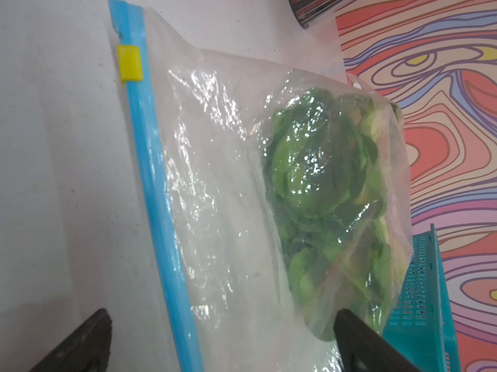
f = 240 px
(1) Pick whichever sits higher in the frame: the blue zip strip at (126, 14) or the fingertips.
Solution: the blue zip strip at (126, 14)
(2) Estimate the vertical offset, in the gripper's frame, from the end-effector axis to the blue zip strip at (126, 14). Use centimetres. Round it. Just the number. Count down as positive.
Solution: -10
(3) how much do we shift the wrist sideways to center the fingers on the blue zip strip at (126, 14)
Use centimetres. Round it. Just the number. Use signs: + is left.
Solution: 4
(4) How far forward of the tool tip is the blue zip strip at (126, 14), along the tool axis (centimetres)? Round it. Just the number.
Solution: 6
